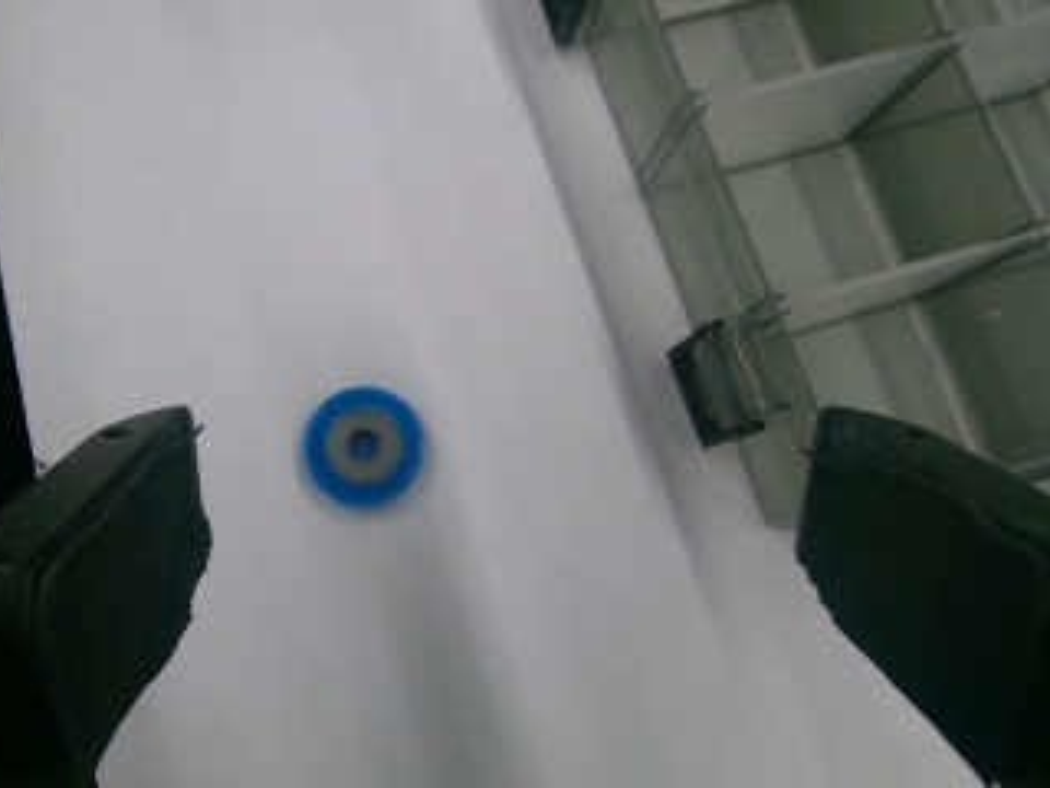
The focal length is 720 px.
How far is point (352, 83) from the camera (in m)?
0.20
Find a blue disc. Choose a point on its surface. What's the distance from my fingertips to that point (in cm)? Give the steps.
Where the fingertips would meet: pixel (491, 435), depth: about 11.2 cm
Blue disc: pixel (365, 441), depth: about 17.4 cm
Ahead = object depth - fingertip depth = 17.4 - 11.2 = 6.2 cm
Right of the fingertips: about -2.6 cm
Down from the fingertips: about 0.5 cm
Straight-line distance = sqrt(ahead^2 + right^2 + down^2) = sqrt(6.2^2 + (-2.6)^2 + 0.5^2) = 6.7 cm
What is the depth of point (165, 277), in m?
0.18
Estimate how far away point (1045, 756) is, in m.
0.06
